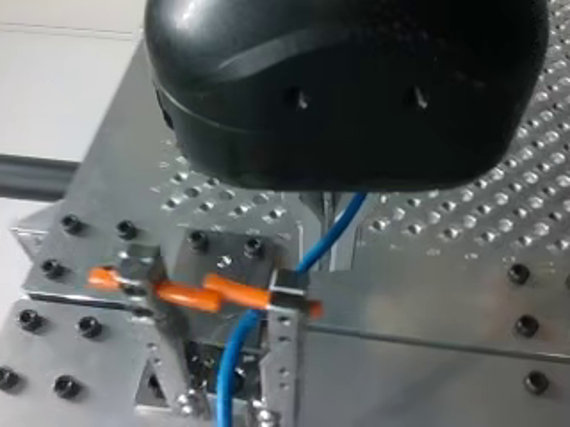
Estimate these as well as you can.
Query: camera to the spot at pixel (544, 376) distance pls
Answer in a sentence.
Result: The camera is separated from the spot at pixel (544, 376) by 25 cm.
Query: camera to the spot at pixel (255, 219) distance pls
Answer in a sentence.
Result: The camera is separated from the spot at pixel (255, 219) by 31 cm.
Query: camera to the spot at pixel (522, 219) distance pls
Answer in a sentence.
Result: The camera is separated from the spot at pixel (522, 219) by 31 cm.
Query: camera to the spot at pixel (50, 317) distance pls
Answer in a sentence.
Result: The camera is separated from the spot at pixel (50, 317) by 27 cm.
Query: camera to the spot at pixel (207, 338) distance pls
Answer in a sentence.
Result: The camera is separated from the spot at pixel (207, 338) by 26 cm.
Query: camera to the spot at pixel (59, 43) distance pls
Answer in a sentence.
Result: The camera is separated from the spot at pixel (59, 43) by 159 cm.
